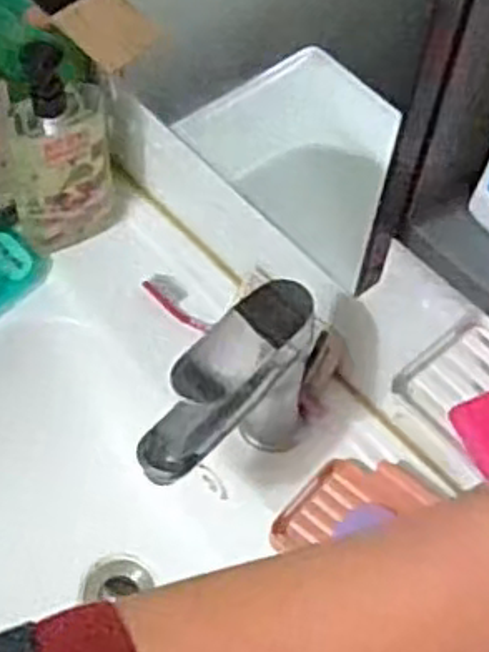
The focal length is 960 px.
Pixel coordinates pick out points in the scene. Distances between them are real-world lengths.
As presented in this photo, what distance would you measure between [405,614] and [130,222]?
583mm

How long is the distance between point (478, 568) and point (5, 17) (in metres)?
0.53

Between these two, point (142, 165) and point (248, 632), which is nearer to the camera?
point (248, 632)

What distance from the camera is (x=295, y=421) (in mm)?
740

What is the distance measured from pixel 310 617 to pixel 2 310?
1.848 ft

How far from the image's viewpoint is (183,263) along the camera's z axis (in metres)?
0.80

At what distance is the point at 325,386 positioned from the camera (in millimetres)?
742

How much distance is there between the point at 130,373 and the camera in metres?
0.78

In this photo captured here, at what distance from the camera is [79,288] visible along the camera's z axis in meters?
0.80

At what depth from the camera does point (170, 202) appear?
80.9 centimetres

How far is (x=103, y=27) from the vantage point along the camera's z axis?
0.75m

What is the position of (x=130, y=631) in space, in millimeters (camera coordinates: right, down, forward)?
(-34, 89, 282)

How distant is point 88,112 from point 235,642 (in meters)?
0.53

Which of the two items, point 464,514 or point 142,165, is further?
point 142,165

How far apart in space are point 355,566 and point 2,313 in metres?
0.56

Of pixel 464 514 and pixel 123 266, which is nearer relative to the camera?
pixel 464 514

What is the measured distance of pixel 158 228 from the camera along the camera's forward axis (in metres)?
0.81

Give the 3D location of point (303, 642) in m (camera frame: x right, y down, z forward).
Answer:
(0.016, 0.089, 0.276)

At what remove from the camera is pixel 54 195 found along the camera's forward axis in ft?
2.52

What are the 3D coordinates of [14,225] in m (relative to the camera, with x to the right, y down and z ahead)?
(-0.200, -0.087, 0.812)

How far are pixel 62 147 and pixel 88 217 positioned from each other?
9.5 cm
